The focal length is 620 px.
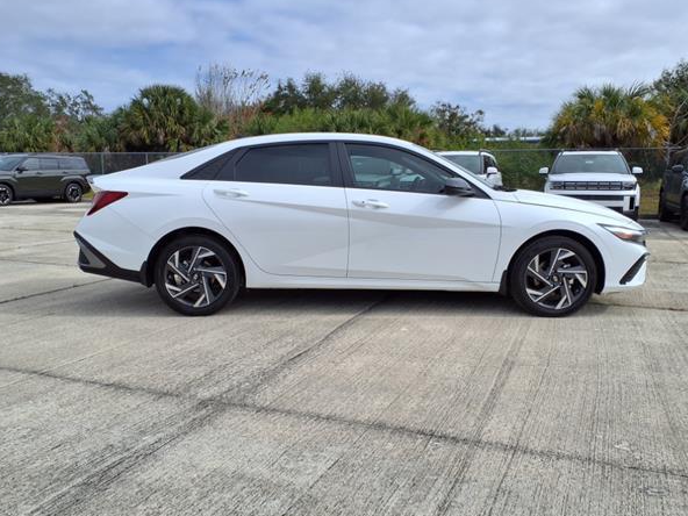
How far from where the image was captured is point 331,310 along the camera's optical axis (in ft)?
18.8

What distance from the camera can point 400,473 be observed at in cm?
285

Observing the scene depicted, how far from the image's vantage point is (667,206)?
45.7 ft

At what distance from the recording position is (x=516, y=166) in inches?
787

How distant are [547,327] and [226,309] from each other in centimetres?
288

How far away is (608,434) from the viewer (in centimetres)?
318

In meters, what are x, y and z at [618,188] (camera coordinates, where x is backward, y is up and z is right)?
(-11.87, 1.32, 5.26)

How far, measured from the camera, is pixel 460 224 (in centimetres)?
537

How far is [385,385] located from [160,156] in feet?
76.9

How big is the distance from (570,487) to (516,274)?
2.87 metres

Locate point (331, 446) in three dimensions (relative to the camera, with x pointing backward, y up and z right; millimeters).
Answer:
(-3120, -947, -61)

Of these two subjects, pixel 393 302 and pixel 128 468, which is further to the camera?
pixel 393 302

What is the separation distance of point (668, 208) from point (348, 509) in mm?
13618

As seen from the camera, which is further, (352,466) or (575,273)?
(575,273)

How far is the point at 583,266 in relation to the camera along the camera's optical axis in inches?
210

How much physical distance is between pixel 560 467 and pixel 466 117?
50881mm

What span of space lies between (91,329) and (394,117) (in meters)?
20.0

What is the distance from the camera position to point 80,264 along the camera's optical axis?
5.83 meters

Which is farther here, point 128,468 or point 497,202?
point 497,202

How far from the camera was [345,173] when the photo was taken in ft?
18.3

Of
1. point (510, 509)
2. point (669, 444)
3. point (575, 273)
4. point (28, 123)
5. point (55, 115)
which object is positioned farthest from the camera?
point (55, 115)

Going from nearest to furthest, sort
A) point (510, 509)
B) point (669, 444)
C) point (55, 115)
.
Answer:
point (510, 509) < point (669, 444) < point (55, 115)

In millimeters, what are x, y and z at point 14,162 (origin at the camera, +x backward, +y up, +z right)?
(-21152, 3221, -11069)
